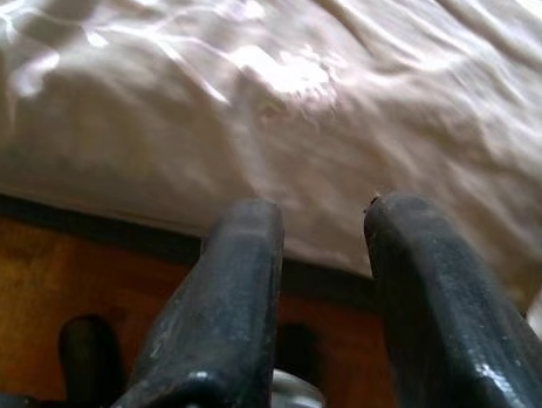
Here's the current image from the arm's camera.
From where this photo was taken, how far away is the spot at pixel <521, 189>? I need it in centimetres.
About 27.0 centimetres
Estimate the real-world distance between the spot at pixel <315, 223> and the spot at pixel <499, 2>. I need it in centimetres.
About 19.7 centimetres
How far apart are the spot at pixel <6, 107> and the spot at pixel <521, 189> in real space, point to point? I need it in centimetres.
About 31.6 centimetres
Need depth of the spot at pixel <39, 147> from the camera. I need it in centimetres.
About 30.6 centimetres
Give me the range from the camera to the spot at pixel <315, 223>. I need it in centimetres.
About 31.6 centimetres
